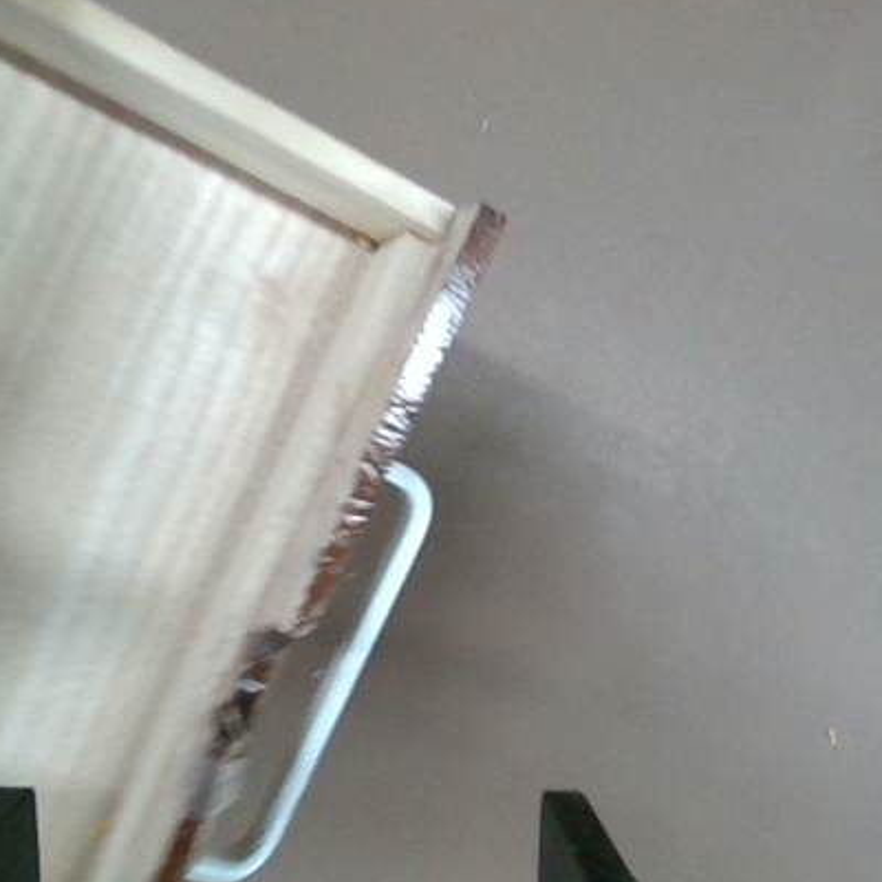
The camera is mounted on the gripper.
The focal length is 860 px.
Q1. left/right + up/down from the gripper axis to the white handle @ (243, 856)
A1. 2.7 cm left / 8.1 cm down

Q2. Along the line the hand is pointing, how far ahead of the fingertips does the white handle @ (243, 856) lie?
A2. 15.0 cm

